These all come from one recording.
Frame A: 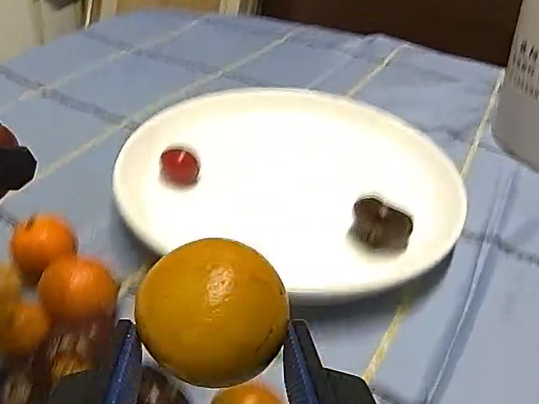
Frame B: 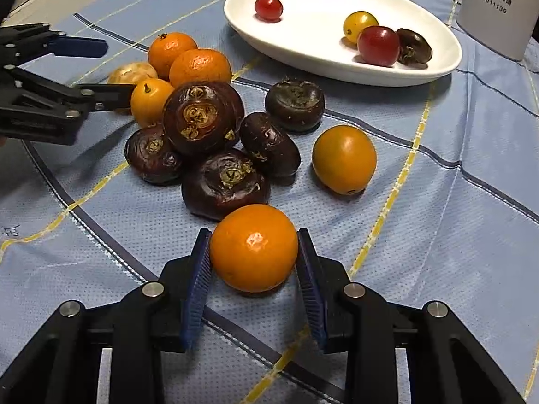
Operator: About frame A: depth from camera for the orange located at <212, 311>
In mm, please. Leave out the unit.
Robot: 105
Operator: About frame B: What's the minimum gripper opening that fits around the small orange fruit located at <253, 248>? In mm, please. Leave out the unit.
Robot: 35
